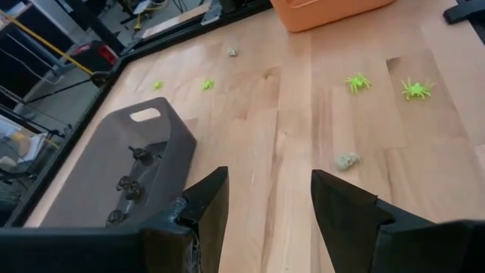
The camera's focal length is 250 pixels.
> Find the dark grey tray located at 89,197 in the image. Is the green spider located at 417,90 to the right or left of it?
Right
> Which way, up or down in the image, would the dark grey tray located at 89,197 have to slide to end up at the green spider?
Up
